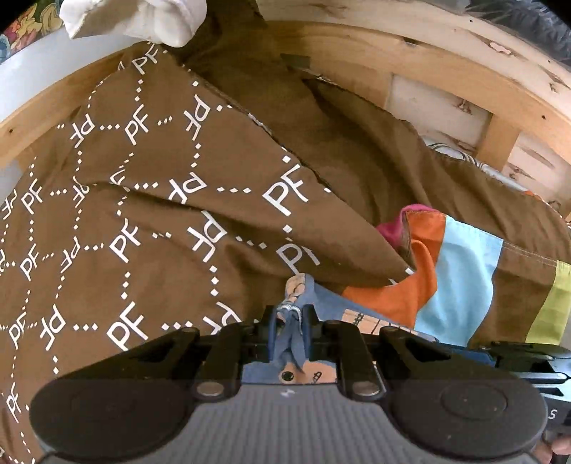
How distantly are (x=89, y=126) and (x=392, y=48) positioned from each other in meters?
0.396

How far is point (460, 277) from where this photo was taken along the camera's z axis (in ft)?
0.675

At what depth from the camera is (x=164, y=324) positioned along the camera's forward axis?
197mm

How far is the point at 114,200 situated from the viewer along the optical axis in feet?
0.717

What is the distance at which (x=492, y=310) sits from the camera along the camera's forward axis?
0.193 metres

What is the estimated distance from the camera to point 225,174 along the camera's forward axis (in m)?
0.210

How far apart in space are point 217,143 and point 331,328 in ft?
0.597

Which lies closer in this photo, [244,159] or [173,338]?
[173,338]

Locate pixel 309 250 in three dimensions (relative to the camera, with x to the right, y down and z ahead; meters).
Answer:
(0.016, 0.001, 0.205)

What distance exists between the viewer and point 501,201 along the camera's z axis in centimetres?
22.0

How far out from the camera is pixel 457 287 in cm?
20.5

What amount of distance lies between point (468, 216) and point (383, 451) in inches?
10.08

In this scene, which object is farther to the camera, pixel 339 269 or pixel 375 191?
pixel 375 191

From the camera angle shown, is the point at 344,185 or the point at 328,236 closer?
the point at 328,236

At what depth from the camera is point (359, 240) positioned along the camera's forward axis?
19.4 cm

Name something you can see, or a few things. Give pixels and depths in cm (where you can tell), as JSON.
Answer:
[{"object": "pants", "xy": [328, 299], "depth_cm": 21.2}, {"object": "white garment", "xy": [142, 18]}]

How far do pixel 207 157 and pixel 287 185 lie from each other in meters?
0.077

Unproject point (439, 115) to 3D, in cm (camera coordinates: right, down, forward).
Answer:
(22.5, -20.1, 31.3)
